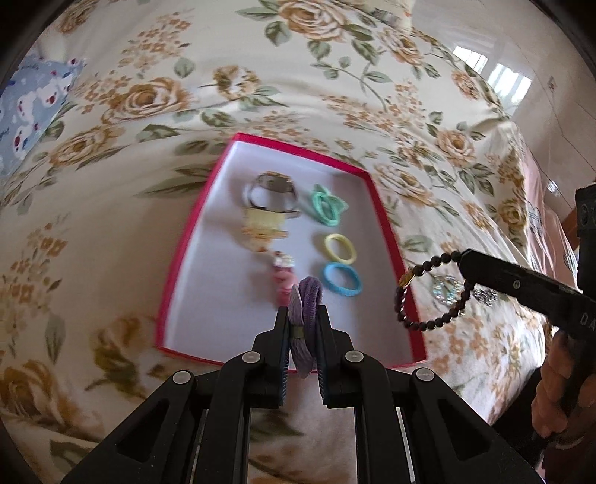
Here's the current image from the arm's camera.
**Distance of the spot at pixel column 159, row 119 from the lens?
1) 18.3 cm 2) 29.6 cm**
2

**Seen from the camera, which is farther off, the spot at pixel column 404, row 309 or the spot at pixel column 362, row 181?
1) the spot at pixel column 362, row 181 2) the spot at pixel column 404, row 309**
1

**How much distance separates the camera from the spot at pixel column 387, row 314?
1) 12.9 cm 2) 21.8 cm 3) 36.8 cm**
2

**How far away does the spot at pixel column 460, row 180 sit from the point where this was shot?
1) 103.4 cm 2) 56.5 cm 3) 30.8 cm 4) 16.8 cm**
2

